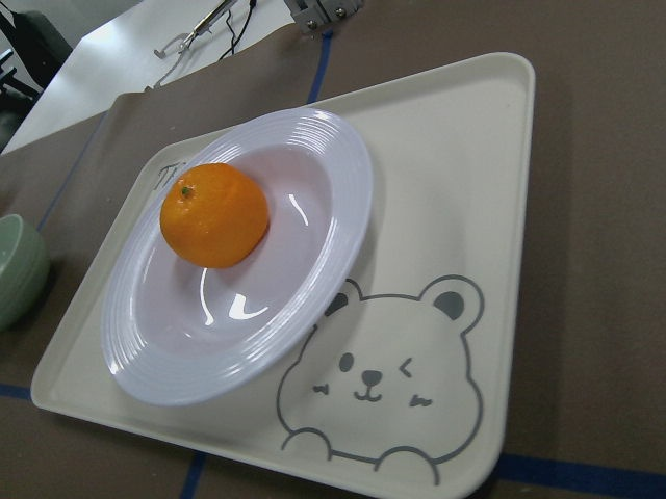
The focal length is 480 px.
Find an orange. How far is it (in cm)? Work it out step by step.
Position in the image: (213, 213)
Opposite edges: (176, 253), (251, 179)
Size in pixels = √((251 − 176)² + (253 − 179)²) = 105 px
Physical size ≈ 7.2 cm
Depth = focal length × physical size / size in pixels = 480 × 7.2 / 105 = 32.9 cm
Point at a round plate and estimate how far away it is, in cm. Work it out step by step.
Position in the image: (334, 198)
Opposite edges: (124, 389), (349, 125)
Size in pixels = √((349 − 124)² + (389 − 125)²) = 347 px
Physical size ≈ 23.0 cm
Depth = focal length × physical size / size in pixels = 480 × 23.0 / 347 = 31.8 cm
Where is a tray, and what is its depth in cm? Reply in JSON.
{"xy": [459, 187], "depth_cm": 28.1}
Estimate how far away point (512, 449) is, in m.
0.199
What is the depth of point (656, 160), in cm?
22.9
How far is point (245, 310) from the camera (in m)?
0.320
